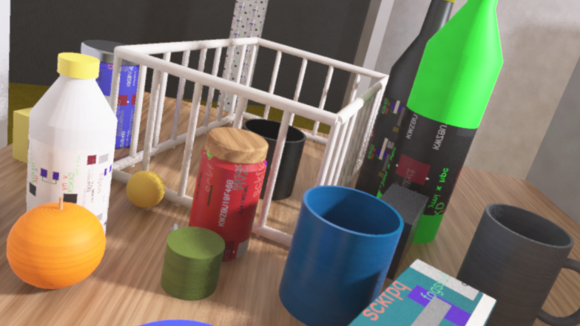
The bottle near (x=72, y=140) or the spot at pixel (x=145, y=197), which one's closer? -> The bottle near (x=72, y=140)
Which has the larger distance to the camera, the mug near (x=337, y=256) or the spot at pixel (x=433, y=163)? -> The spot at pixel (x=433, y=163)
I'd like to know the distance between the spot at pixel (x=145, y=197) and the bottle near (x=72, y=140). A rough figure will do. -> 5 in
Give the depth of the spot at pixel (x=21, y=148) relative to the camera. A rough figure will do. -> 21 in
The spot at pixel (x=144, y=49) is how far from the camera? A rough figure will do. -> 21 in
Which has more distance from the camera: the spot at pixel (x=294, y=168) or the spot at pixel (x=443, y=86)? -> The spot at pixel (x=294, y=168)
